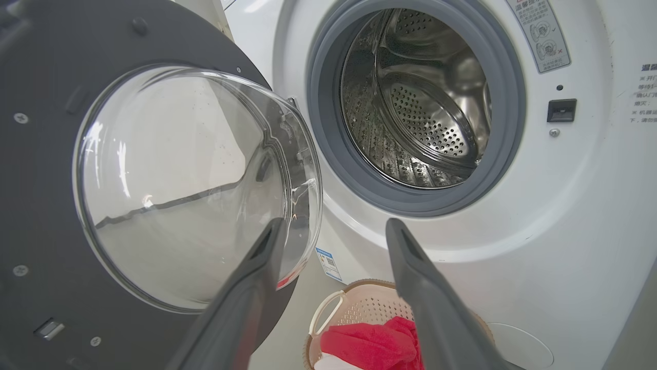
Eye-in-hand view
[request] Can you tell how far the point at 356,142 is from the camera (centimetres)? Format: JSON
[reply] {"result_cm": 50.1}
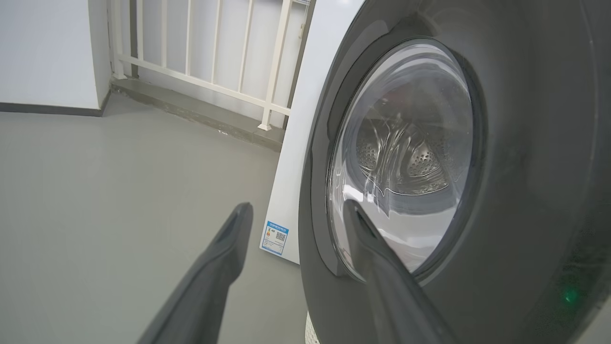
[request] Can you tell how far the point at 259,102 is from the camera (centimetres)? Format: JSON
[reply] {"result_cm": 118.7}
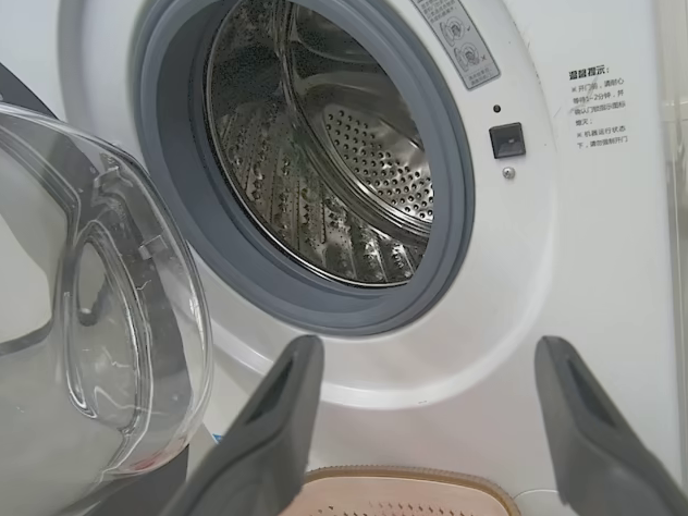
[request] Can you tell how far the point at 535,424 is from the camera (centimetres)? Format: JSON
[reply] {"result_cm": 40.6}
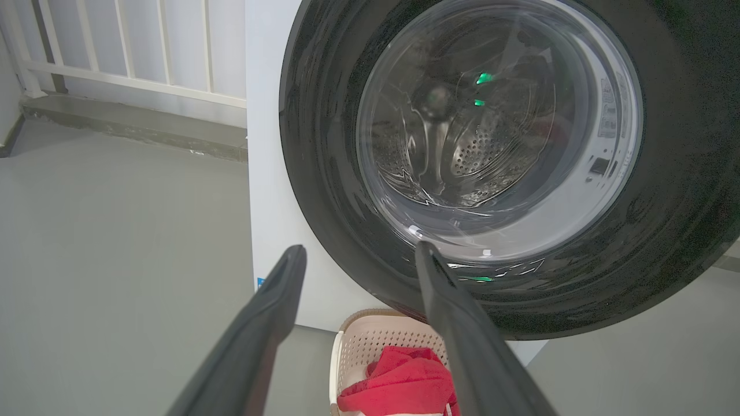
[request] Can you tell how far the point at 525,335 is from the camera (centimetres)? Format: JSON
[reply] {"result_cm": 32.4}
